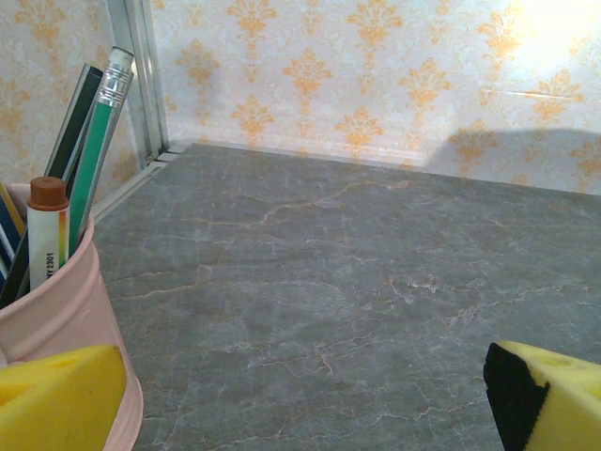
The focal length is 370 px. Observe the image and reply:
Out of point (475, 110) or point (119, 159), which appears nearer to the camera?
point (475, 110)

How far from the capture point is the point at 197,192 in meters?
0.39

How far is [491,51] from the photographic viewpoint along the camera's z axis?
404mm

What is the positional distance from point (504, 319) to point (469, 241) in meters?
0.10

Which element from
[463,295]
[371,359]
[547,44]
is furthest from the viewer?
[547,44]

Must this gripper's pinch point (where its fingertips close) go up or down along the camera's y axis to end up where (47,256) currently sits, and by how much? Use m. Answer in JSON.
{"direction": "up", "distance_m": 0.025}

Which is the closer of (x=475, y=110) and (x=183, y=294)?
(x=183, y=294)

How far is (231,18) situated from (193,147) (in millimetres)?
164

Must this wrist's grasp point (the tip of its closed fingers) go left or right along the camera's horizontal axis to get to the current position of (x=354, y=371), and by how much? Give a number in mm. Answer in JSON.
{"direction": "right", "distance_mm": 34}

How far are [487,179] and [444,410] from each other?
360 mm

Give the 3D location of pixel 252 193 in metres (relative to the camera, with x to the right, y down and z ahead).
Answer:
(-0.047, -0.036, 0.397)

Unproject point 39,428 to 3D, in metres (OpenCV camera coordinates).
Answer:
(-0.048, 0.038, 0.069)

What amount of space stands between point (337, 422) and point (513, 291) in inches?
7.12

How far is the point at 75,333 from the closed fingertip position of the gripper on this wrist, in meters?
0.09

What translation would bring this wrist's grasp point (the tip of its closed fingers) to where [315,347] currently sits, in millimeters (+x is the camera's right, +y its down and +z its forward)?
(11, 42, 140)

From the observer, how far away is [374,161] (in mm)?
493

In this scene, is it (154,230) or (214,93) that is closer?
(154,230)

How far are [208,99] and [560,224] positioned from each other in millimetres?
441

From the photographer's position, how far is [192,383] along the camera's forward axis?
0.21 m

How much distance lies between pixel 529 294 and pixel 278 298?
0.19 m

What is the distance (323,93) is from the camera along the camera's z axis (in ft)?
1.52

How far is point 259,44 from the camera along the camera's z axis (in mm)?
446

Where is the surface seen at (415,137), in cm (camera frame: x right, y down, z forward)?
(15.2, -11.3, 46.9)

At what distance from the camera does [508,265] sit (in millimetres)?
312

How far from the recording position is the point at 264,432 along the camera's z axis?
0.19 metres

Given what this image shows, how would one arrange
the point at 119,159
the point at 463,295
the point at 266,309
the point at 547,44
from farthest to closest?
the point at 119,159 → the point at 547,44 → the point at 463,295 → the point at 266,309

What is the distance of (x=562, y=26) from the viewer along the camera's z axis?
0.38 m
